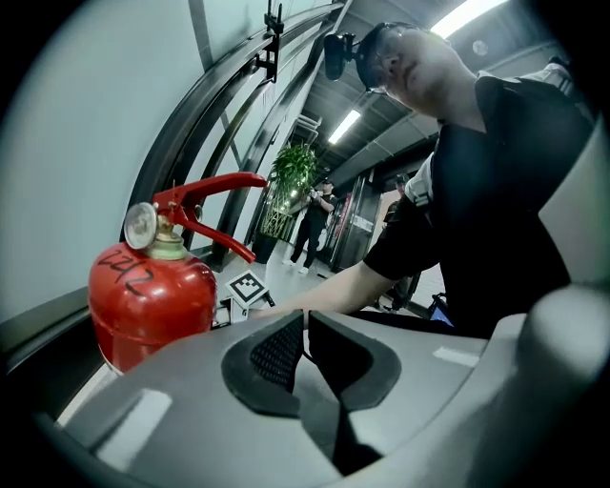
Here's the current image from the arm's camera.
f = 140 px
<question>how far behind the spot at (222, 150), depth-wise, is the spot at (349, 212)? Answer in m.</question>
<answer>3.19 m.</answer>
<question>how far behind the spot at (199, 264), depth-wise, is the spot at (266, 146)? Answer in m.</question>
<answer>0.98 m.</answer>
<question>how far behind the spot at (381, 136), depth-wise, is the spot at (376, 219)? Answer in m.</question>
<answer>1.36 m.</answer>
<question>how far behind the spot at (241, 280), depth-wise, is the distance at pixel (314, 224)? Answer in m.</question>
<answer>2.06 m.</answer>
<question>Not the pixel distance, the real one: how far is the spot at (199, 264) from the distance at pixel (314, 224)? Answer in m.</question>
<answer>2.24 m.</answer>
